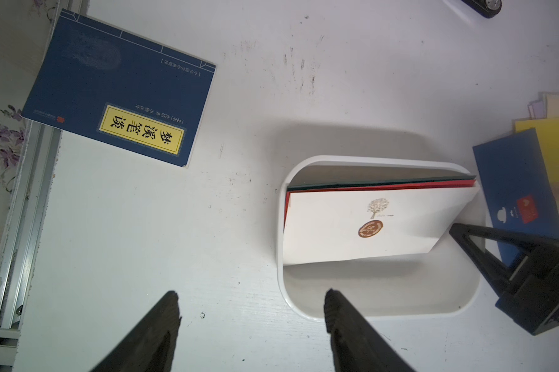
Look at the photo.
- The cream envelope at (365, 231) sideways from the fingers: how far?
Options: 12 cm left | 12 cm right
- 12 cm right
- Is the dark blue book at (118, 93) less than 13 cm from where the fingers end?
Options: No | Yes
- No
- How far in the gripper's pointing direction does the cream envelope at (365, 231) lie beyond the fingertips?
Options: 28 cm | 6 cm | 13 cm
- 13 cm
